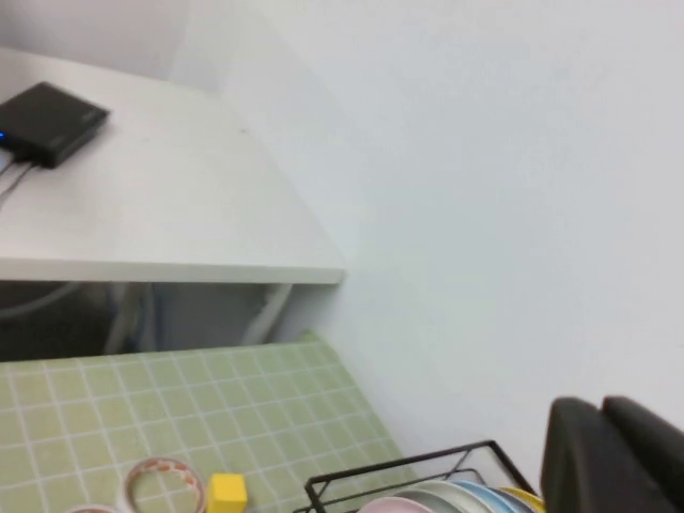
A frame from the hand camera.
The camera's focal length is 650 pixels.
The actual distance between the spot at (626, 137) and the spot at (87, 326) is close to 146.1 cm.
In this image, the depth of the spot at (649, 185) is roughly 67.2 cm.
Seen from the camera, the spot at (453, 358) lies further off than the spot at (672, 46) by about 22.7 cm.
From the lens, the spot at (27, 492) is about 63.8 cm away.
The distance between the camera and the spot at (671, 88) comes out to 65.7 cm.
Looking at the spot at (626, 137) and the spot at (87, 326), what sits nearer the lens is the spot at (626, 137).
